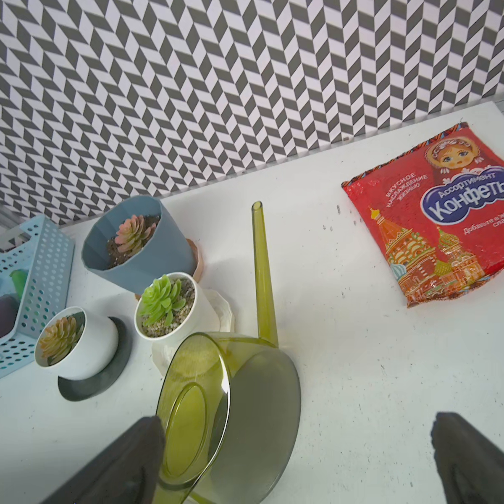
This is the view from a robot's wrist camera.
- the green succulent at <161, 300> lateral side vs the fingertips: left
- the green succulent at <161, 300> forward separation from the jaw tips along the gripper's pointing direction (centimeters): 24.1
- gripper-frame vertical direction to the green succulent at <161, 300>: down
